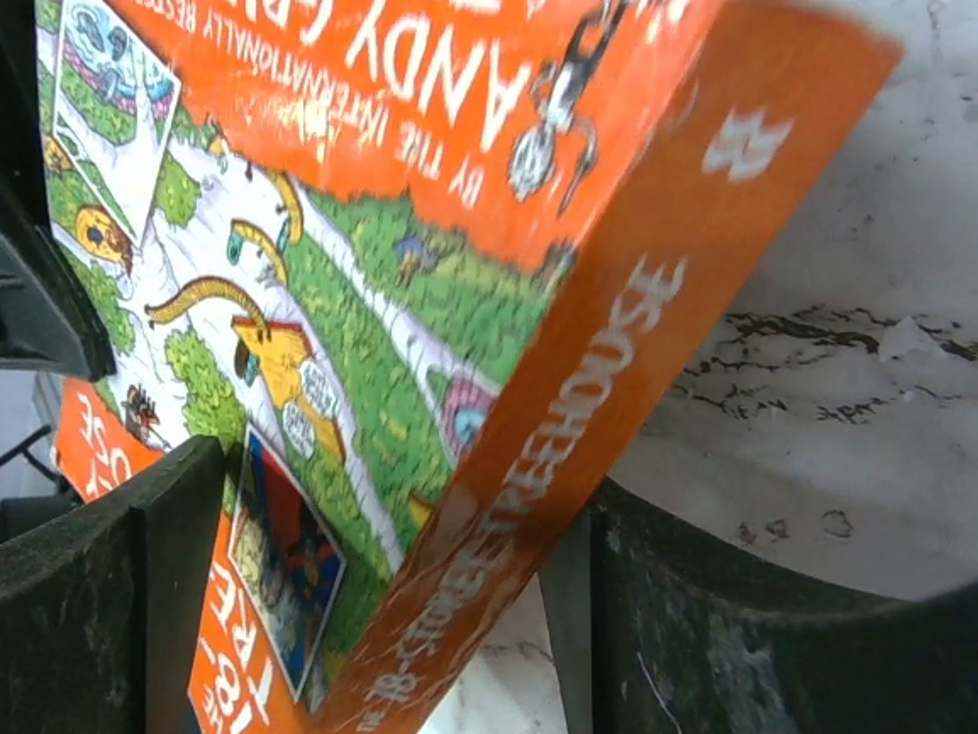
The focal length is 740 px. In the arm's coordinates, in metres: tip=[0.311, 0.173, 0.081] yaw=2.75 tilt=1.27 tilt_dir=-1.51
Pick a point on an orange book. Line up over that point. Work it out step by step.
Orange book: at (436, 161)
Where the gripper would land: (370, 444)
Gap right in the picture: about 0.063 m
Gap up in the picture: about 0.030 m
Picture right, in the arm's axes = (cos(yaw), sin(yaw)) = (cos(2.75), sin(2.75)) = (-0.924, 0.382)
Picture up, in the arm's axes = (-sin(yaw), cos(yaw)) = (-0.382, -0.924)
Move = gap right * picture right + gap up * picture up = 0.063 * (-0.924, 0.382) + 0.030 * (-0.382, -0.924) = (-0.070, -0.004) m
New position = tip + move = (0.311, 0.173) + (-0.070, -0.004) = (0.241, 0.169) m
Length of the move = sqrt((-0.070)^2 + (-0.004)^2) = 0.070 m
Lined up already (within 0.02 m)? 0.070 >= 0.02, so no
